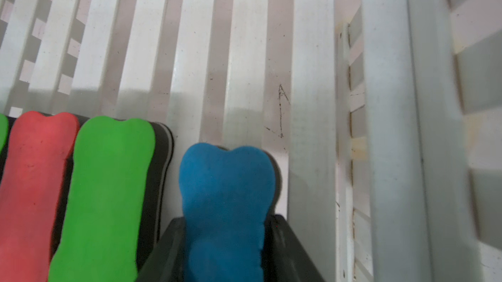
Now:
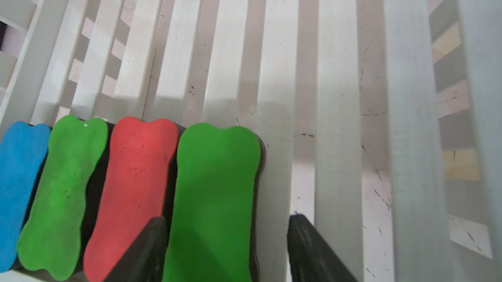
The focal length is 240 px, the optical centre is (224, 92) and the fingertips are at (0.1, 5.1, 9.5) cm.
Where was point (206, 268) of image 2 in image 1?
[95, 264]
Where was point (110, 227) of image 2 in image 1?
[4, 227]
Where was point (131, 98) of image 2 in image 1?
[45, 91]
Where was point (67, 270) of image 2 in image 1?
out of view
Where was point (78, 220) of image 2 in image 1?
out of view
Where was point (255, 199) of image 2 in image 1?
[153, 191]
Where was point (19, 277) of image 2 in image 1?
out of view
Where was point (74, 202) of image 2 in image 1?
out of view
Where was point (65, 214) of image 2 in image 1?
out of view
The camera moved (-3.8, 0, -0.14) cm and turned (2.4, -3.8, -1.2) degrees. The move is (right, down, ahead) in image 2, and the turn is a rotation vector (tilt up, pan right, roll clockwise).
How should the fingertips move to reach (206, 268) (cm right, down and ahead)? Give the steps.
Match in image 1: (95, 264)
Lens distortion: small
Corrected for the turn = (95, 264) rotated by (-2.4, 3.8, 1.2) degrees = (108, 271)
Parallax in x = 108 - 206 = -98 px
Pixels from centre = 108 - 224 = -116 px
Depth = (focal length * move right - pixels from centre * move ahead) / parallax = (240 * (-3.8) - (-116) * (-0.14)) / (-98) = (-912 - 16.24) / (-98) = -928.24 / (-98) = 9.5 cm
Right of the camera ≈ -0.7 cm
Down from the camera ≈ 6.5 cm
From the fingertips = (right, down, depth) - fingertips = (-0.7, 6.5, 9.5) - (0.1, 5.1, 9.5) = (-0.8, 1.4, 0.0) cm
Between the fingers? maybe
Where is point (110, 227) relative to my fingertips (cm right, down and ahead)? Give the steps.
Match in image 1: (4, 227)
Lens distortion: small
Corrected for the turn = (4, 227) rotated by (-2.4, 3.8, 1.2) degrees = (24, 228)
Parallax in x = 24 - 110 = -86 px
Pixels from centre = 24 - 224 = -200 px
Depth = (focal length * move right - pixels from centre * move ahead) / parallax = (240 * (-3.8) - (-200) * (-0.14)) / (-86) = (-912 - 28) / (-86) = -940 / (-86) = 10.9 cm
Right of the camera ≈ -5.2 cm
Down from the camera ≈ 5.8 cm
From the fingertips = (right, down, depth) - fingertips = (-5.2, 5.8, 10.9) - (0.1, 5.1, 9.5) = (-5.3, 0.7, 1.4) cm
Between the fingers? no
